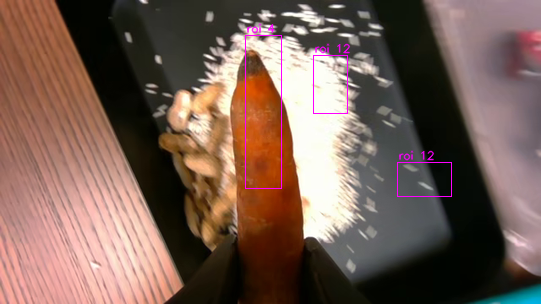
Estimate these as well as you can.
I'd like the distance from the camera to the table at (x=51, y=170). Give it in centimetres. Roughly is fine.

19cm.

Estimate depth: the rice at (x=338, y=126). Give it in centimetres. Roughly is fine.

19cm.

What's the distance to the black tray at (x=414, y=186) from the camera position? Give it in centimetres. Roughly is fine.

19cm.

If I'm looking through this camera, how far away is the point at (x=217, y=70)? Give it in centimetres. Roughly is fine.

19cm.

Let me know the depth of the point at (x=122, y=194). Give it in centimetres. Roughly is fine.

19cm.

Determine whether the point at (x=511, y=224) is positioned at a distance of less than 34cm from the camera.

Yes.

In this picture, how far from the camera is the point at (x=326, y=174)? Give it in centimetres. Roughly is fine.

19cm.

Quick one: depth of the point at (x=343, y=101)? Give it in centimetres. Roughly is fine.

19cm.

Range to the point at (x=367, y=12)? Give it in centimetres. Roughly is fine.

19cm.

